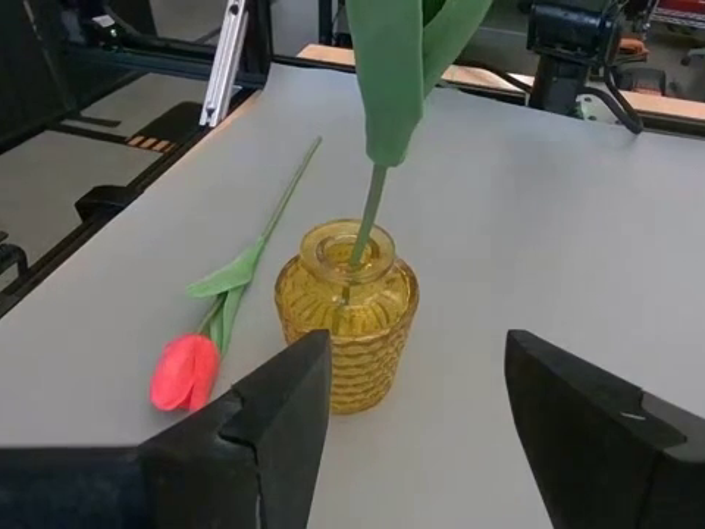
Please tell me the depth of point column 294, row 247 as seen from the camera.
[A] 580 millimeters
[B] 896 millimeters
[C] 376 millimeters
C

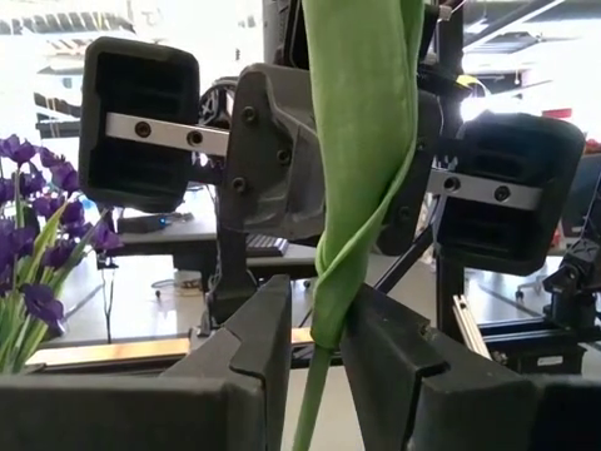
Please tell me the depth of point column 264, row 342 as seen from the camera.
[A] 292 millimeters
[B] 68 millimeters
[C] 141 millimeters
B

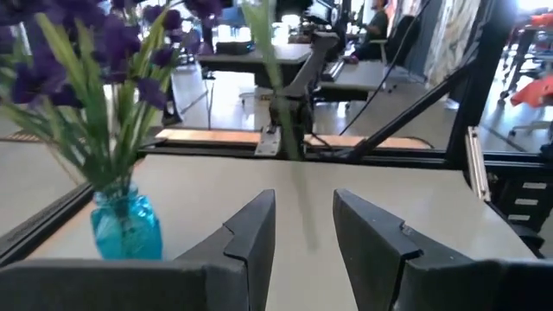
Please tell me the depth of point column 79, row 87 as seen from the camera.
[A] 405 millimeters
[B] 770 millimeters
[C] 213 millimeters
C

